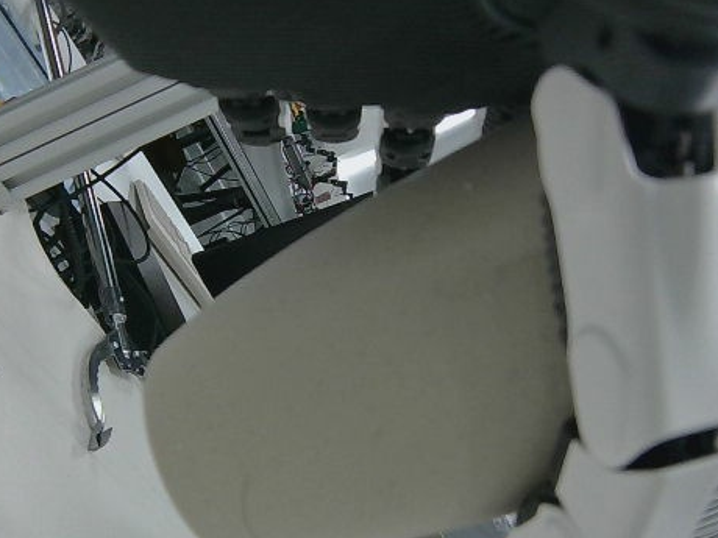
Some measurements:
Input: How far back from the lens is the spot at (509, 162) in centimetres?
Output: Around 10.8 centimeters
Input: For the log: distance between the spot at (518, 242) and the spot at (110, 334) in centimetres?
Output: Around 58.6 centimeters
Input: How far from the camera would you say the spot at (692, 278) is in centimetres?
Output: Around 7.6 centimeters
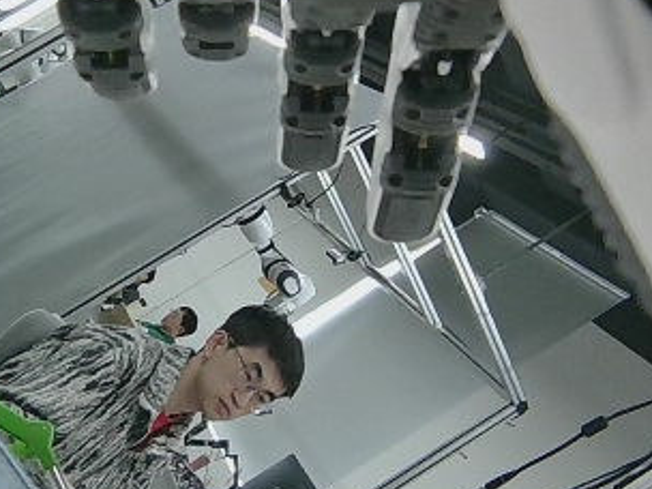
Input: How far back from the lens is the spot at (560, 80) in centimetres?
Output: Around 8.4 centimeters
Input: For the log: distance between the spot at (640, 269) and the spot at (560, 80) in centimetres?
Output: Around 1.7 centimeters
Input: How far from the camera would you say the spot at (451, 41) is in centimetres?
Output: Around 17.9 centimeters
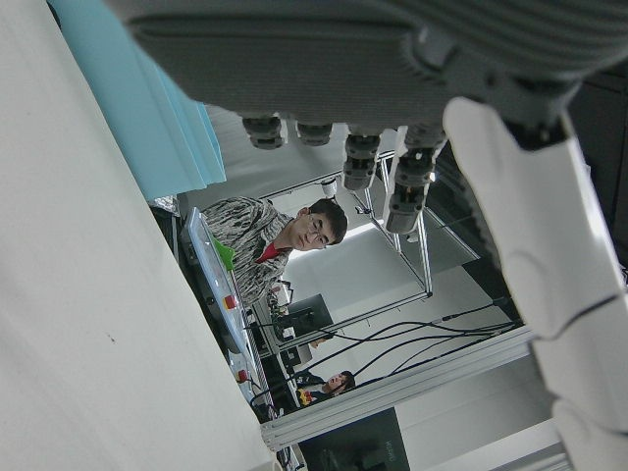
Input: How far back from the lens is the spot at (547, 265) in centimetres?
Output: Around 7.6 centimeters
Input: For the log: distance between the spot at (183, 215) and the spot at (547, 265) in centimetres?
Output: Around 96.8 centimeters
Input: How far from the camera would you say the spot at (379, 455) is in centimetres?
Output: Around 144.7 centimeters
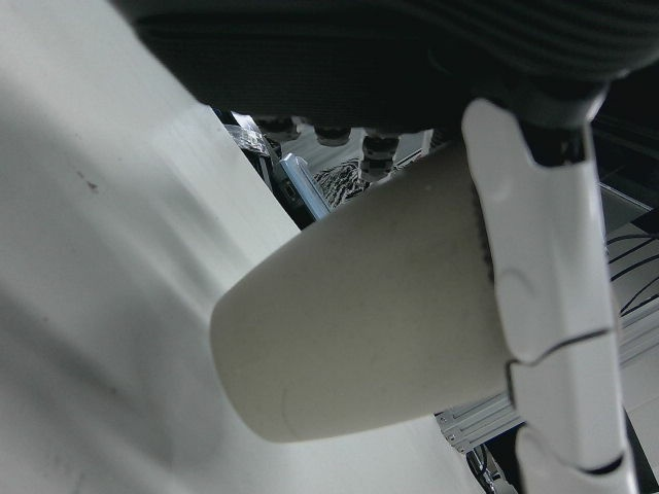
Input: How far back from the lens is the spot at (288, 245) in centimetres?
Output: Around 13.0 centimeters
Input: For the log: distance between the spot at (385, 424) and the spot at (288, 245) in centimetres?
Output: Around 5.4 centimeters
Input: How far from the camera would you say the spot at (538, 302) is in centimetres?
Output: Around 7.8 centimeters
